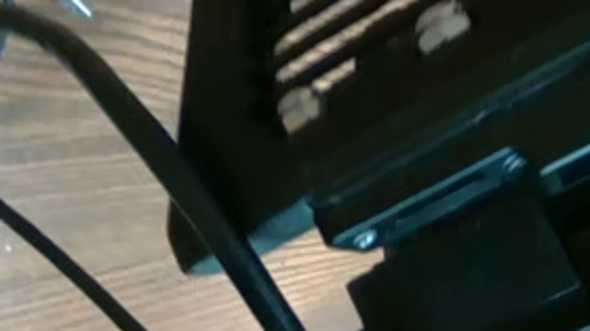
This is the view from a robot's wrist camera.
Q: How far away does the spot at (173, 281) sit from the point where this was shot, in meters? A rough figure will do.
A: It's roughly 0.48 m from the lens.
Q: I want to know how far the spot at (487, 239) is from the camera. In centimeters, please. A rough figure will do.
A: It's about 9 cm away.
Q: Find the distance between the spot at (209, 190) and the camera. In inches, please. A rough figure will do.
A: It's roughly 4 in from the lens.
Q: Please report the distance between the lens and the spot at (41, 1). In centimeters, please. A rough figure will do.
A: It's roughly 31 cm from the lens.
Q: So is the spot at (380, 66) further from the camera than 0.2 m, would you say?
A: No.
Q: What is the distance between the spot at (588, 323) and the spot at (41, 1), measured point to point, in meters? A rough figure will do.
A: That's roughly 0.29 m.
